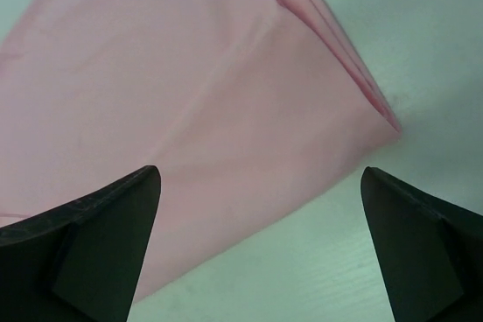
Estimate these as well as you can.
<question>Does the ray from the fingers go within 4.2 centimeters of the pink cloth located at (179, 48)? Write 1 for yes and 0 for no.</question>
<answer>0</answer>
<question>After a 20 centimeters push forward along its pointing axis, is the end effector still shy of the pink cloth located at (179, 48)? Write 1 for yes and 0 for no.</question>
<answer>0</answer>
